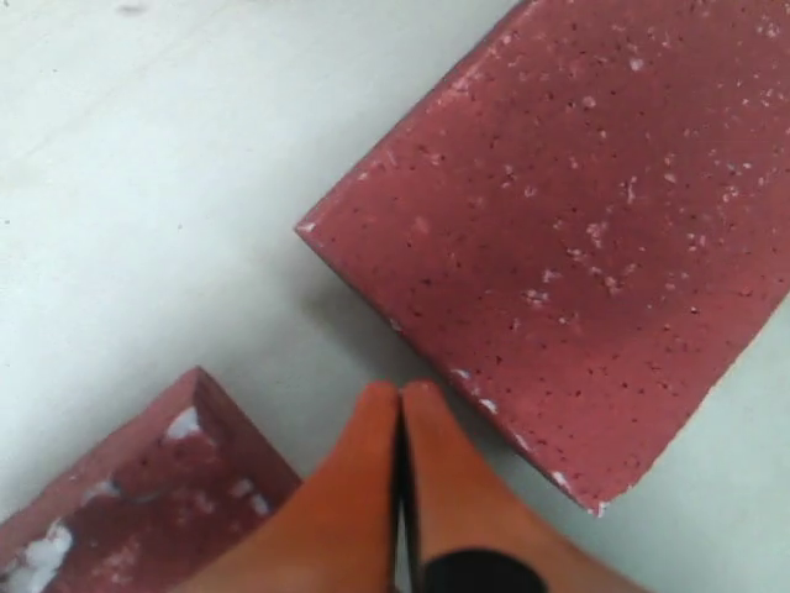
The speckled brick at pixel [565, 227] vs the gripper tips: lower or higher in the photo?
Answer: higher
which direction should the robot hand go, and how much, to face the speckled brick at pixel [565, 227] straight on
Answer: right 44 mm, up 25 mm
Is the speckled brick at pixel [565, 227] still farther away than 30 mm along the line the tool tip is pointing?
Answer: yes
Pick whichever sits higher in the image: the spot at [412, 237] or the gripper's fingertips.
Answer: the spot at [412, 237]
